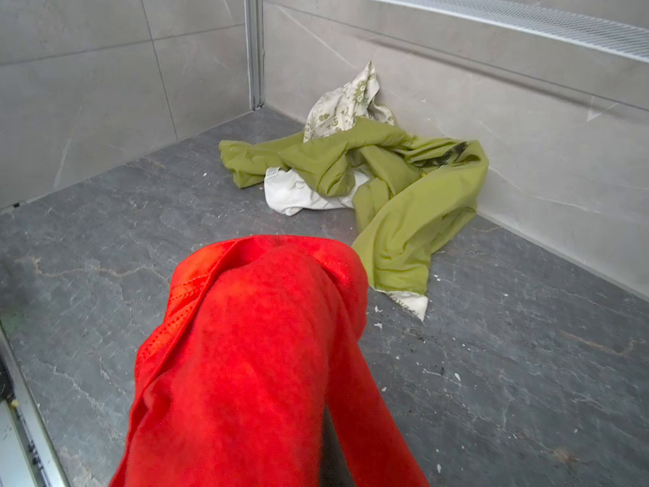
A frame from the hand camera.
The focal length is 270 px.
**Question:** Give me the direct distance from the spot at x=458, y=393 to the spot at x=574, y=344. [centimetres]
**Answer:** 21.1

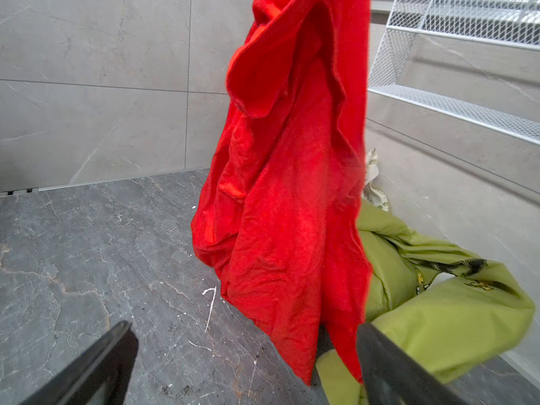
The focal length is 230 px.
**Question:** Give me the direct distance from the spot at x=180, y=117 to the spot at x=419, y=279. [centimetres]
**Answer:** 64.8

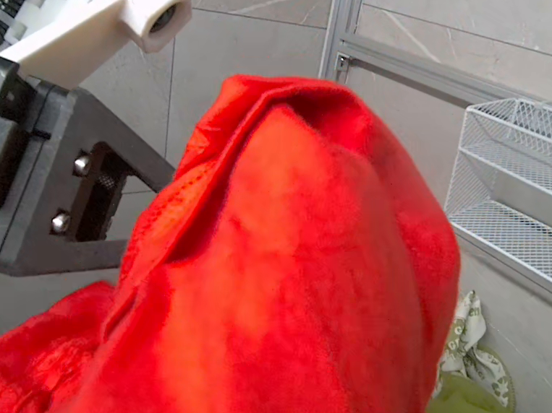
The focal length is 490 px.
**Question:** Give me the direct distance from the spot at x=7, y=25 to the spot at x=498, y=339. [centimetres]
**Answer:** 64.7

